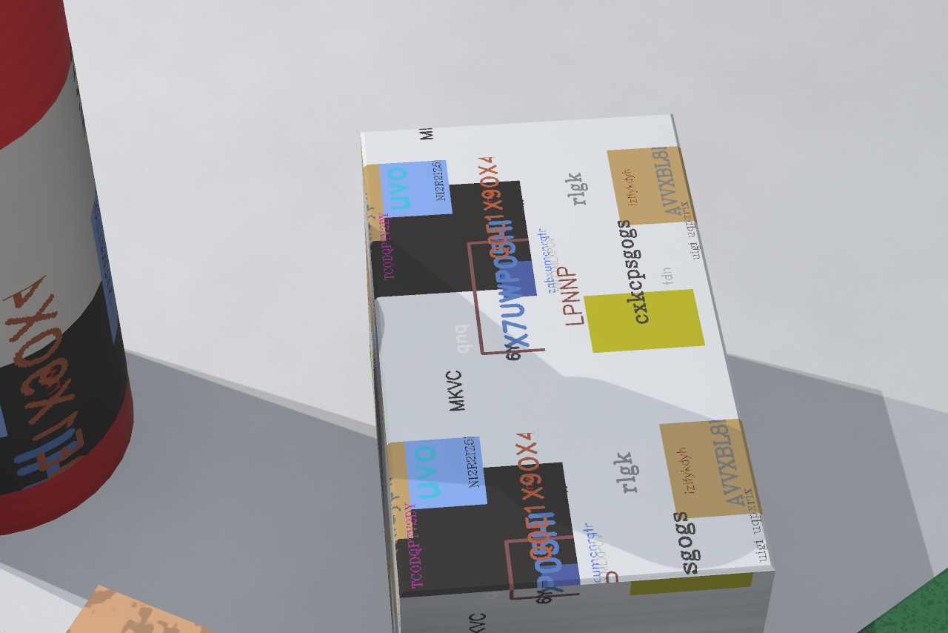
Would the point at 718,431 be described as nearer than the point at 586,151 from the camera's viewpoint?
Yes

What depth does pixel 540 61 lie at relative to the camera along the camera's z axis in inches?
24.11

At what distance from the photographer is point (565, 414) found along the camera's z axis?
1.405 ft

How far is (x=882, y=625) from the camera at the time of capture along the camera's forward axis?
0.441 m

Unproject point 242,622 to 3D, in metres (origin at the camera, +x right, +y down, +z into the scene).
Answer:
(-0.052, 0.069, 0.486)

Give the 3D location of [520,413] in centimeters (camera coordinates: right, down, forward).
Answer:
(0.9, 1.9, 42.8)

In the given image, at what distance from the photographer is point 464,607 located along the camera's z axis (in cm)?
40.4

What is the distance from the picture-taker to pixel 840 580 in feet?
1.624

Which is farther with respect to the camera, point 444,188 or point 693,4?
point 693,4

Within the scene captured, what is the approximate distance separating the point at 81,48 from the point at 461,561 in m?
0.266

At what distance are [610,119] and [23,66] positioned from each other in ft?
0.451

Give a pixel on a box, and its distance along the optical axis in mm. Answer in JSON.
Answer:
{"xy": [554, 386], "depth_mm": 433}

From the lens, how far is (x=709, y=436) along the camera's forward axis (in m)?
0.425

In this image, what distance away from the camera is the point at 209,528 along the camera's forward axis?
0.503 m

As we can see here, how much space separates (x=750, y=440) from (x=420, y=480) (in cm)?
13.0

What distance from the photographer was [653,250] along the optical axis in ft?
1.503

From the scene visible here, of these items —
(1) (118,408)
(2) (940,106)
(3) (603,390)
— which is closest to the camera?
(3) (603,390)

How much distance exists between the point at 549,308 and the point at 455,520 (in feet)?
0.189
